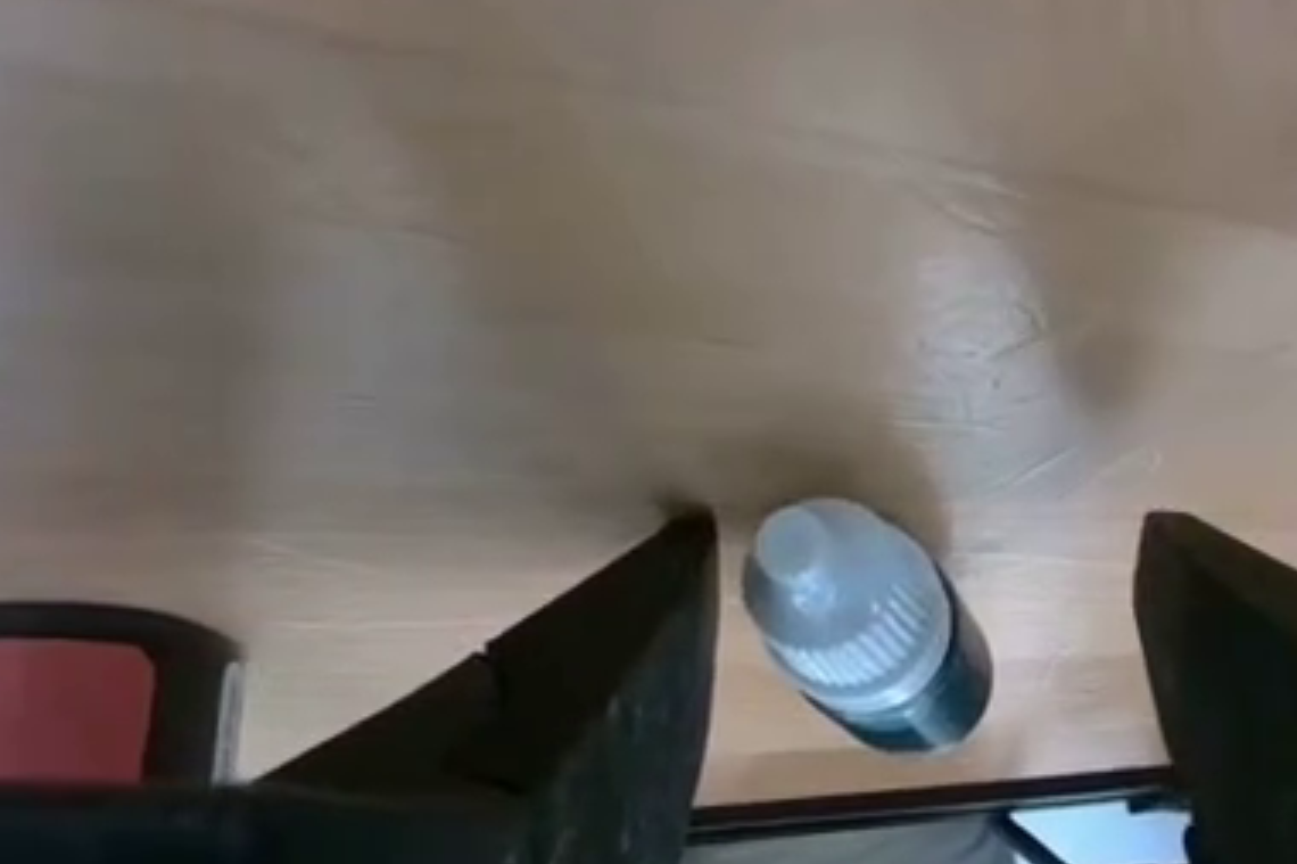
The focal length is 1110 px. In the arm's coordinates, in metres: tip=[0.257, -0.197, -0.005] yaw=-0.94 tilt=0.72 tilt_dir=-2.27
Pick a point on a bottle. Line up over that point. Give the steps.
Bottle: pixel (858, 626)
Going straight down, the gripper lands at: (897, 553)
Offset right in the picture ≈ -0.008 m
Offset up in the picture ≈ 0.012 m, after correcting for the viewing angle (in raw pixels, the point is below the landing spot)
Picture right, in the arm's axes = (cos(yaw), sin(yaw)) = (cos(-0.94), sin(-0.94)) = (0.590, -0.808)
Picture up, in the arm's axes = (-sin(yaw), cos(yaw)) = (0.808, 0.590)
Move = offset right × picture right + offset up × picture up = -0.008 × (0.590, -0.808) + 0.012 × (0.808, 0.590) = (0.005, 0.014) m
New position = tip + move = (0.257, -0.197) + (0.005, 0.014) = (0.262, -0.183) m
Distance to move = √(0.005² + 0.014²) = 0.015 m
Lined up before the move (within 0.02 m)? 0.015 < 0.02, so yes
